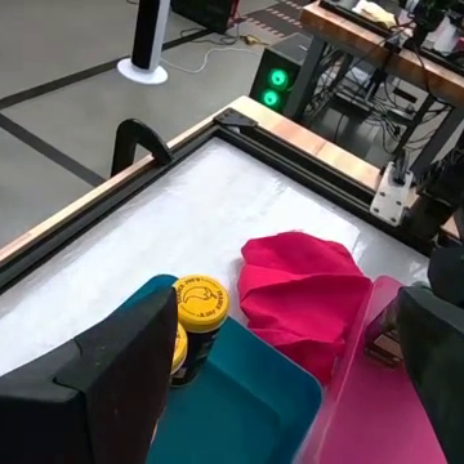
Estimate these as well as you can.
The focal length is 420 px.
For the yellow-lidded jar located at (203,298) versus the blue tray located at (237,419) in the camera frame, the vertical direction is up.
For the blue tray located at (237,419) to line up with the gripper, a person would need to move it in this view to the right.
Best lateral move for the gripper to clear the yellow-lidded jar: right.
